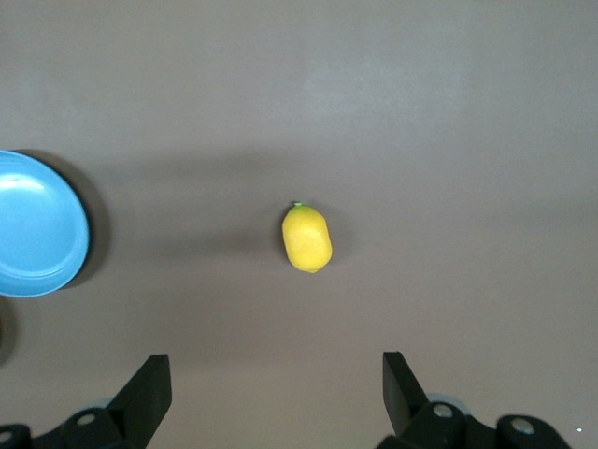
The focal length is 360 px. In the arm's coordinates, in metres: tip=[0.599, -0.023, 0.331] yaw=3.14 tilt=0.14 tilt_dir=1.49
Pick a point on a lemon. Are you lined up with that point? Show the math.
Lemon: pixel (306, 238)
Going straight down, the gripper lands at: (292, 212)
Offset right in the picture: about 0.017 m
Offset up in the picture: about -0.027 m
Picture right, in the arm's axes = (cos(yaw), sin(yaw)) = (cos(3.14), sin(3.14)) = (-1.000, 0.002)
Picture up, in the arm's axes = (-sin(yaw), cos(yaw)) = (-0.002, -1.000)
Move = offset right * picture right + offset up * picture up = 0.017 * (-1.000, 0.002) + (-0.027) * (-0.002, -1.000) = (-0.017, 0.027) m
New position = tip + move = (0.599, -0.023) + (-0.017, 0.027) = (0.582, 0.004) m
Length of the move = sqrt((-0.017)^2 + 0.027^2) = 0.032 m
Lined up (within 0.02 m)? 0.032 >= 0.02, so no
